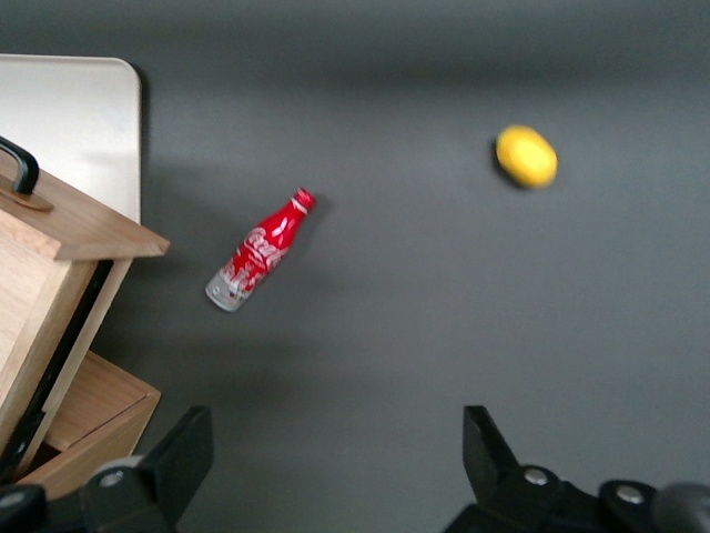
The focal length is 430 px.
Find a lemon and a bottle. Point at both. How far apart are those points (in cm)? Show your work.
Lemon: at (526, 157), depth ≈ 52.4 cm
Bottle: at (259, 267), depth ≈ 56.4 cm
Offset across the image ≈ 36.4 cm
Depth offset = 56.4 - 52.4 = 4.0 cm
Straight-line distance = √(offset across the image² + depth offset²) = √(36.4² + 4.0²) = 36.6 cm
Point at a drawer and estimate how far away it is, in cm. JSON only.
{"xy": [109, 431], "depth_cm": 52.7}
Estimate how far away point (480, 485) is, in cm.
12.0
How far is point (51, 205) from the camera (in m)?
0.340
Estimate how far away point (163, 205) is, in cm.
60.0
